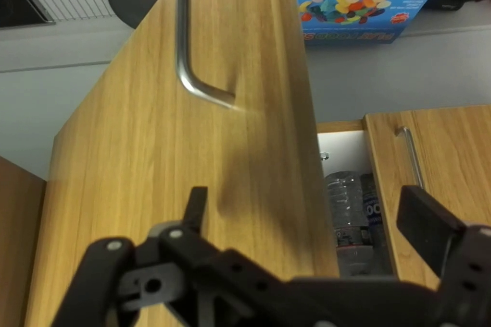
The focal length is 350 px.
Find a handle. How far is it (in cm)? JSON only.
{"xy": [403, 130], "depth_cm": 46.0}
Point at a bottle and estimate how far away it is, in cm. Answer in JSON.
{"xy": [354, 246], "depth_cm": 63.1}
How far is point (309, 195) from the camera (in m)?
0.132
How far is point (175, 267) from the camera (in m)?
0.109
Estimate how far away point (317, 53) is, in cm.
94.7
